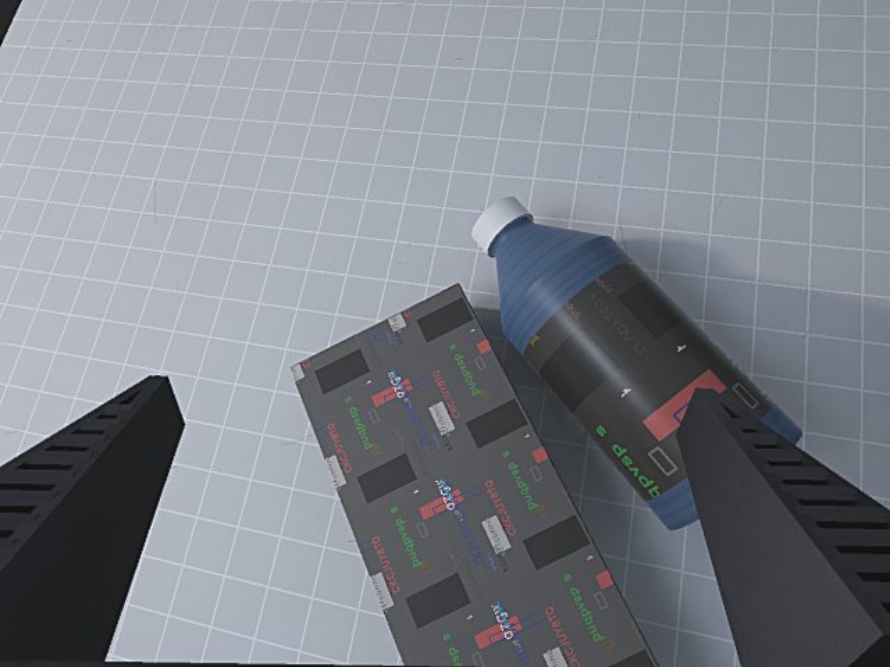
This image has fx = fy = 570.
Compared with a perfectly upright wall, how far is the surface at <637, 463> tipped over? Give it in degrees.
31 degrees

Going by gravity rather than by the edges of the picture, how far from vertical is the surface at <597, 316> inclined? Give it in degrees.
82 degrees

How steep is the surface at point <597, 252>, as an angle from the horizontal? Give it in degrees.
28 degrees

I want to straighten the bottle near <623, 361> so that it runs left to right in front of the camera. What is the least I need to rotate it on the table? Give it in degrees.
53 degrees

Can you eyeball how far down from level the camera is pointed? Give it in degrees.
71 degrees

